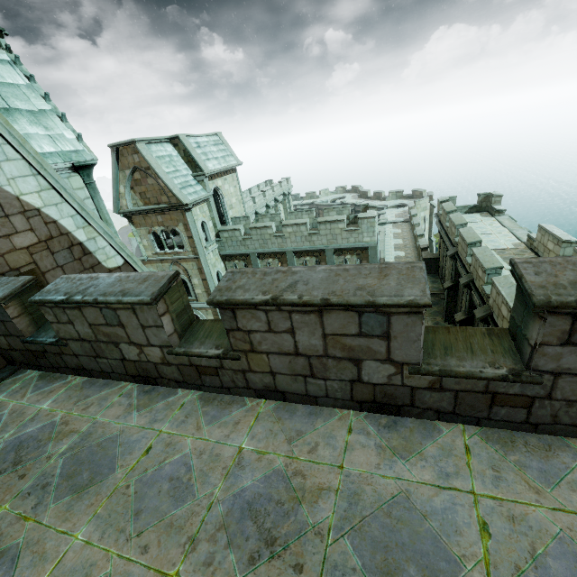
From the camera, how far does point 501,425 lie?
3.10 metres

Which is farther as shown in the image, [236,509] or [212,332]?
[212,332]

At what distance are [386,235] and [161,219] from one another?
25.0m

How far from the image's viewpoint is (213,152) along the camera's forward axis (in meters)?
24.4

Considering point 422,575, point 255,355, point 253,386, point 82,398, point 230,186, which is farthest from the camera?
point 230,186

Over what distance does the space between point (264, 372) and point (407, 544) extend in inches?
84.9

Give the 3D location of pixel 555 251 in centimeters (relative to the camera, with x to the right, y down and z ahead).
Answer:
(1200, -168, 1295)

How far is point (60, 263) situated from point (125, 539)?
6.31 metres

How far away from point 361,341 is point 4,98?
32.3 feet

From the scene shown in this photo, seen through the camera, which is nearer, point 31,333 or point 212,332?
point 212,332

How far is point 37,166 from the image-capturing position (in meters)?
6.31

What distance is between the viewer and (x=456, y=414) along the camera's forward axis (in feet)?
10.5

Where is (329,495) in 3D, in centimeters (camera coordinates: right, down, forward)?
(40, 203, 283)

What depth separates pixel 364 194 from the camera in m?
52.6

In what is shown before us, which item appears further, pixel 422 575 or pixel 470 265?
pixel 470 265

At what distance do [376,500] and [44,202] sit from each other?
27.4 ft

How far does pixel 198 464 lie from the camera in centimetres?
334

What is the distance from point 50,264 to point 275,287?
626 cm

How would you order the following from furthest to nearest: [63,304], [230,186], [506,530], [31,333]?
[230,186] > [31,333] > [63,304] > [506,530]

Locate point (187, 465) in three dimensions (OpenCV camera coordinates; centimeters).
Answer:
(-118, 206, 335)

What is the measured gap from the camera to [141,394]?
14.9ft

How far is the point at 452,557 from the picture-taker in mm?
2289

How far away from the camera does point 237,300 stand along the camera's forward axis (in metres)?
3.27
